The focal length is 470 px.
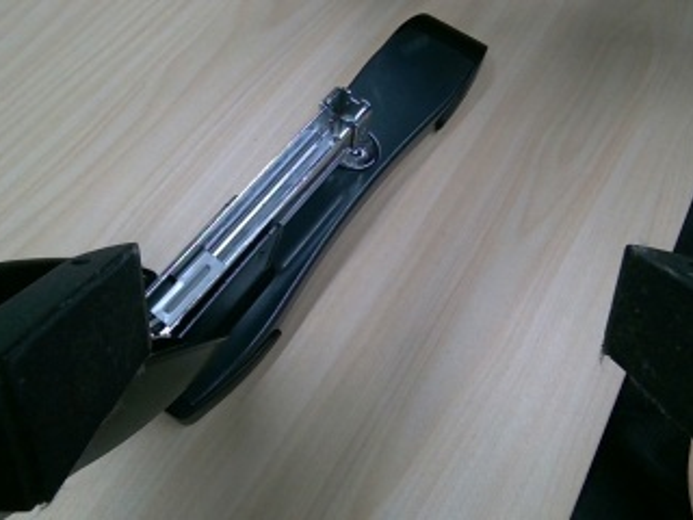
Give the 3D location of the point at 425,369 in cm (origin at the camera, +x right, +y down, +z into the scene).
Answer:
(3.3, 4.6, 19.6)

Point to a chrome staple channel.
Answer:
(263, 204)

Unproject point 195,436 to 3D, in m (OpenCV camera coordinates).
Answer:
(-0.059, 0.069, 0.182)

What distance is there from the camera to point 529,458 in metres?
0.184

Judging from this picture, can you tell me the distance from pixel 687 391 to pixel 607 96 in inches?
9.17

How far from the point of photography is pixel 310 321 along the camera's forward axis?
201 mm

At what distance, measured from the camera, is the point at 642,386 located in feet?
0.281

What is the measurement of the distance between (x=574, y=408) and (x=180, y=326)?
0.519ft

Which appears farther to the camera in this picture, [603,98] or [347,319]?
[603,98]

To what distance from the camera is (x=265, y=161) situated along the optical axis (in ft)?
0.762

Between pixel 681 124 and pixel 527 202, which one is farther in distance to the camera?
pixel 681 124

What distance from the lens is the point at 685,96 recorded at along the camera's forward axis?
10.33 inches

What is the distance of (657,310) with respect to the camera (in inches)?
3.18

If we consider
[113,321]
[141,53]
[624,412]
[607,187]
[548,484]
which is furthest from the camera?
[141,53]

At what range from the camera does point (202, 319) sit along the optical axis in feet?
0.522

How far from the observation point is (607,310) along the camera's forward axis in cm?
21.0

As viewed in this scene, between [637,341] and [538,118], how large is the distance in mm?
194

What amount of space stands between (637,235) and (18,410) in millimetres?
249
